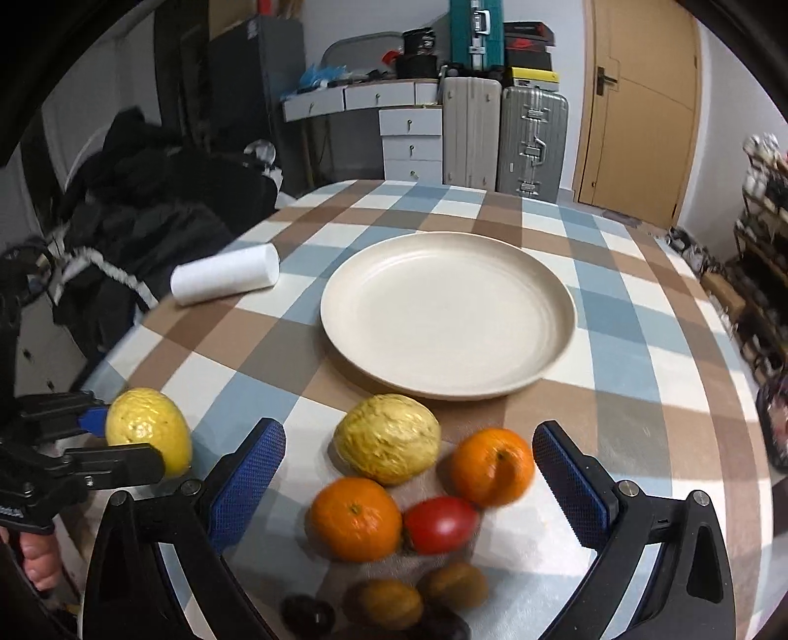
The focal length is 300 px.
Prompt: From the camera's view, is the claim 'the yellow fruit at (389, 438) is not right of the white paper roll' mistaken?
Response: Yes

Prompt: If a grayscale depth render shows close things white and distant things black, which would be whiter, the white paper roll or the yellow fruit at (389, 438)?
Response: The yellow fruit

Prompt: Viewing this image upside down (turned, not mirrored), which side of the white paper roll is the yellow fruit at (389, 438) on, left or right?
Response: Left

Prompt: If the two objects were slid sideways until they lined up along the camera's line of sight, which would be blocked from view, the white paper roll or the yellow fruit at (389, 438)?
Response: The white paper roll

